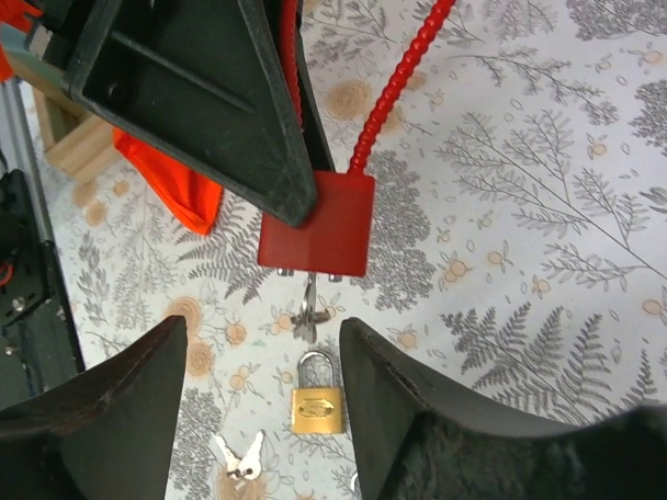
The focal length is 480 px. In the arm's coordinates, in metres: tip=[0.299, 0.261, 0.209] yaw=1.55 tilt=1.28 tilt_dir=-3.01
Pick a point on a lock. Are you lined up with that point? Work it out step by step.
Lock: pixel (317, 224)
Going straight down, the gripper lands at: (398, 392)
Offset right in the picture ≈ 0.023 m, ignoring height (the point only appears left of the landing spot because of the viewpoint)
Offset up in the picture ≈ 0.025 m
Picture right, in the arm's axes = (cos(yaw), sin(yaw)) = (cos(1.55), sin(1.55)) = (0.021, 1.000)
Picture up, in the arm's axes = (-sin(yaw), cos(yaw)) = (-1.000, 0.021)
Move = offset right · picture right + offset up · picture up = 0.023 · (0.021, 1.000) + 0.025 · (-1.000, 0.021) = (-0.025, 0.024) m
Target = tip + move = (0.299, 0.261) + (-0.025, 0.024) = (0.274, 0.285) m
Length of the move = √((-0.025)² + 0.024²) = 0.035 m
Lined up (within 0.02 m)? 0.035 ≥ 0.02, so no
